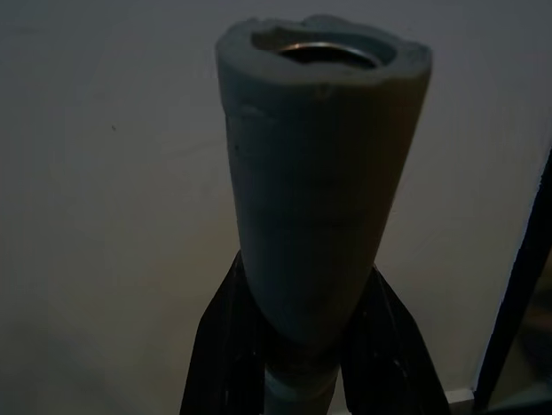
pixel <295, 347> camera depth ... 0.07 meters.
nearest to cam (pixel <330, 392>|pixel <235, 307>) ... Pixel <235, 307>.
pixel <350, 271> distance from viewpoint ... 0.06 meters.
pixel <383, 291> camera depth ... 0.07 meters.
